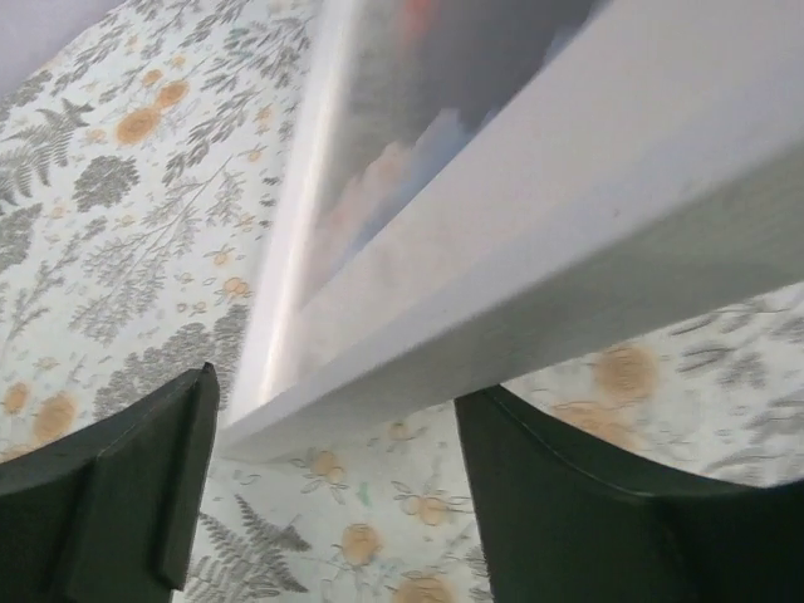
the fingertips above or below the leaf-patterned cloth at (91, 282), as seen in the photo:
below
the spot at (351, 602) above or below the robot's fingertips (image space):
below
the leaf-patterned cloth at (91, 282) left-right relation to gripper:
left
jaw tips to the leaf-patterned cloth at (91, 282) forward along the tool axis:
18.0 centimetres
